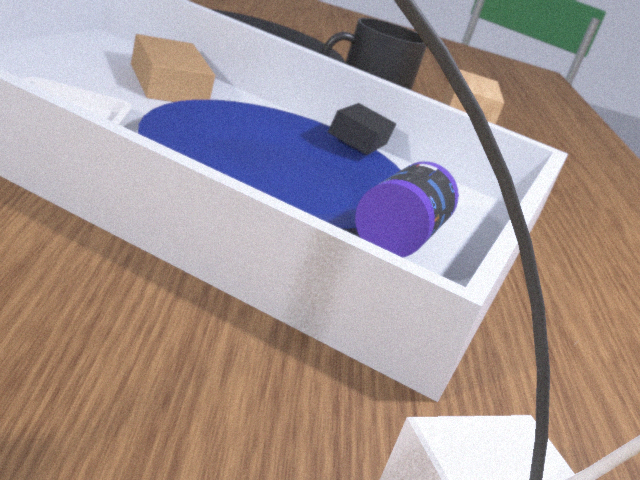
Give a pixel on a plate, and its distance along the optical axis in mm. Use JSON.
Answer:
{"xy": [272, 153], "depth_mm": 745}

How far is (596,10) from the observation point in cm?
242.7

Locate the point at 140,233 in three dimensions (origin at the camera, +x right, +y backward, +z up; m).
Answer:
(-0.127, -0.534, 0.005)

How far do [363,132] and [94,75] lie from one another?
29.8cm

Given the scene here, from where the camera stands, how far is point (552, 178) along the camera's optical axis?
0.70 m

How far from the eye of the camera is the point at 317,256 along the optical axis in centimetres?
48.0

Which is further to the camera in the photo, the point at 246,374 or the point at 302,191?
the point at 302,191

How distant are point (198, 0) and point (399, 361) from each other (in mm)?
953

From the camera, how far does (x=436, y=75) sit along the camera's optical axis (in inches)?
50.03

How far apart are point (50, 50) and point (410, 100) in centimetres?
40.2

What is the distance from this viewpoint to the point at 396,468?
383mm

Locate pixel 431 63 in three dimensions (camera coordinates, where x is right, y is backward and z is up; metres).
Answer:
(0.198, -1.342, 0.314)

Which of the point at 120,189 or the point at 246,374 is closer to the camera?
the point at 246,374

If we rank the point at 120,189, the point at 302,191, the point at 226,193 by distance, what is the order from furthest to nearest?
the point at 302,191 > the point at 120,189 > the point at 226,193

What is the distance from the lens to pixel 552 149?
2.576 feet

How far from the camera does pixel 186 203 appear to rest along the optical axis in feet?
1.67

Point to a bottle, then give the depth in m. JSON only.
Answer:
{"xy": [407, 208], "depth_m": 0.548}

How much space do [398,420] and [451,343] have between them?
0.186 feet

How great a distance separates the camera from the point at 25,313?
1.448 ft
